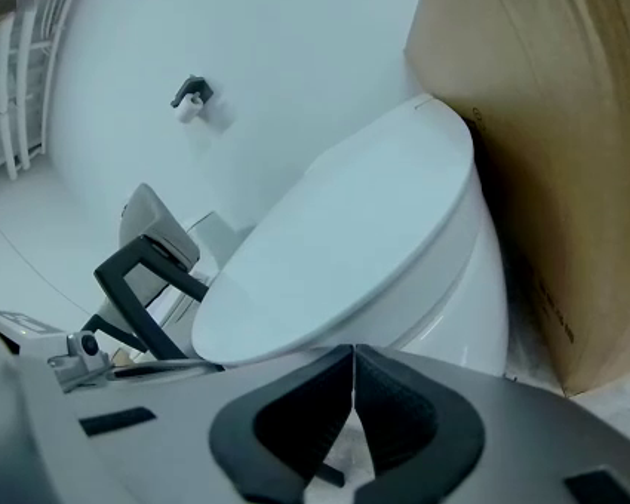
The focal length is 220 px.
Prompt: Say the depth of the spot at (374,49).
Response: Its depth is about 57.1 centimeters.

Prompt: Say the depth of the spot at (552,310).
Response: Its depth is about 22.8 centimeters.

Prompt: Say the depth of the spot at (229,202).
Response: Its depth is about 120.4 centimeters.

Prompt: Say the depth of the spot at (184,300).
Response: Its depth is about 85.2 centimeters.

Prompt: Say the depth of the spot at (286,160).
Response: Its depth is about 95.0 centimeters.

